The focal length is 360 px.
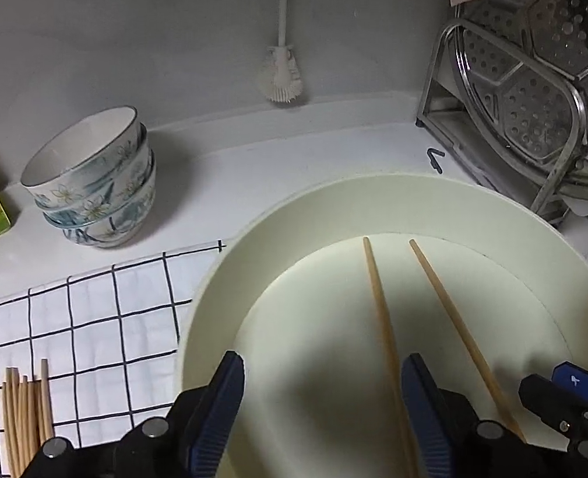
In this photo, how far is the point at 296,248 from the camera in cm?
25.4

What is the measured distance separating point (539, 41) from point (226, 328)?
362mm

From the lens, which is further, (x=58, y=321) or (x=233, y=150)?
(x=233, y=150)

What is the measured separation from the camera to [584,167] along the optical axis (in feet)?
0.766

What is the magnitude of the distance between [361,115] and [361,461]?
37.9 cm

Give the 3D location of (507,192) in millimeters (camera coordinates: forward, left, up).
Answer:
(330, -226, 54)

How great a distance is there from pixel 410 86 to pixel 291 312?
0.341 metres

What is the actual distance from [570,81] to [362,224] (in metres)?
0.233

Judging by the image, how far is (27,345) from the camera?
23.4cm

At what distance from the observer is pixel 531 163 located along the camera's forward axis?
0.288m

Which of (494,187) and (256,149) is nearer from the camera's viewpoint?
(494,187)

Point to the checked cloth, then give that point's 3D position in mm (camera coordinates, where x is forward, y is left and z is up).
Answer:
(91, 322), at (250, 165, -63)

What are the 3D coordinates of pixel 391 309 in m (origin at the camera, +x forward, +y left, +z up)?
(0.238, -0.068, -0.048)

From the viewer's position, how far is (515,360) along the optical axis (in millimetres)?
208

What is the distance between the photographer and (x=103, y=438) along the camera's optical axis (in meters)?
0.196

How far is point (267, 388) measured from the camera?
8.01 inches

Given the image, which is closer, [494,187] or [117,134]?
[117,134]

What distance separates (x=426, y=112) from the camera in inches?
16.81
